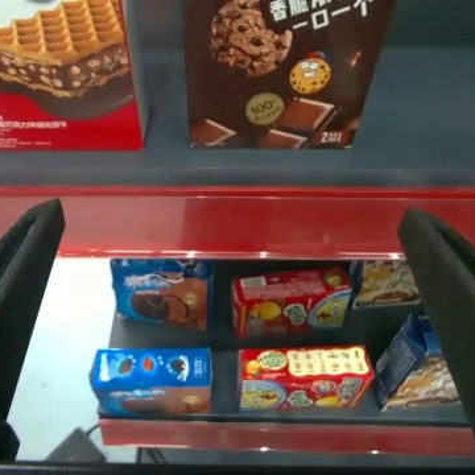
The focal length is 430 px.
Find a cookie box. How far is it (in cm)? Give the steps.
Position in the image: (148, 381)
Edges: (91, 383), (210, 381)
Span in pixels = √((210 - 91)² + (383 - 381)²) = 119 px
Physical span ≈ 13.3 cm
Depth = focal length × physical span / span in pixels = 430 × 13.3 / 119 = 48.1 cm
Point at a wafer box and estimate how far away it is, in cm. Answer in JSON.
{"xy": [33, 60], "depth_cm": 20.4}
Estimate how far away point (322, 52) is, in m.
0.199
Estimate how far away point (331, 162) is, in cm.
23.2
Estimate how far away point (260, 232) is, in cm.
23.9
